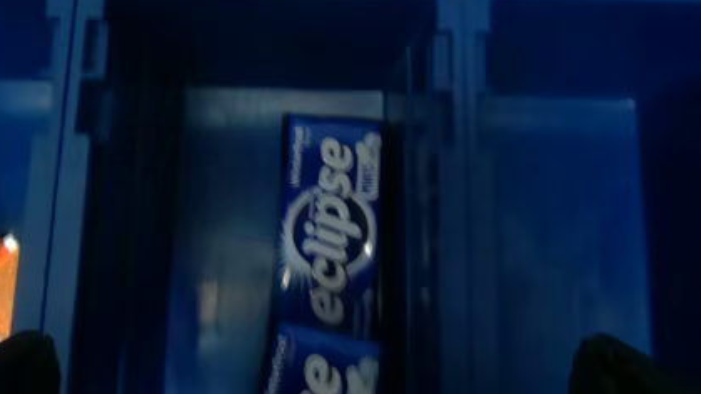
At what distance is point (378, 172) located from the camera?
19.1 cm

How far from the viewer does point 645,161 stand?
0.22 metres

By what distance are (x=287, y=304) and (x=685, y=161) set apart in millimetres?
147

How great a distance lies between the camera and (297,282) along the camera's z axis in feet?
0.60

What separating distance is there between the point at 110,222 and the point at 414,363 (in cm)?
9.1

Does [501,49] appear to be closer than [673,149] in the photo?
Yes

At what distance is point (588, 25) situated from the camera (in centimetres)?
16.0

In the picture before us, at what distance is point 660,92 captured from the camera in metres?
0.21

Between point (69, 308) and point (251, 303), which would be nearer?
point (69, 308)

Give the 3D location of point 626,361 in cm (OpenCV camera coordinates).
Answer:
(4.2, 2.5, 8.8)

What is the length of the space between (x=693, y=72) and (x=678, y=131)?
0.069 ft

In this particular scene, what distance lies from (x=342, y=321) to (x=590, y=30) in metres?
0.12

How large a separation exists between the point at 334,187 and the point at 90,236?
83mm

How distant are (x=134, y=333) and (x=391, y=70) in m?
0.12

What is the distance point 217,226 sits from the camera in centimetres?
20.7

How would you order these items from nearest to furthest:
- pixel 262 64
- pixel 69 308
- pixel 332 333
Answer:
pixel 69 308 < pixel 332 333 < pixel 262 64

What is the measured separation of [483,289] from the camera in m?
0.13

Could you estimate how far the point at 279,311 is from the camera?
184mm

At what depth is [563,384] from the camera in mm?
211

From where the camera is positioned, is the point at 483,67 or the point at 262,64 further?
the point at 262,64

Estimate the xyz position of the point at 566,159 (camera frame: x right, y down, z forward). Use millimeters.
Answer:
(85, -15, 221)

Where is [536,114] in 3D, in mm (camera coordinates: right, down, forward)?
(74, -33, 221)

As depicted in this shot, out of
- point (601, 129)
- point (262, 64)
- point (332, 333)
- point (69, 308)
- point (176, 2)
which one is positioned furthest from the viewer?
point (601, 129)
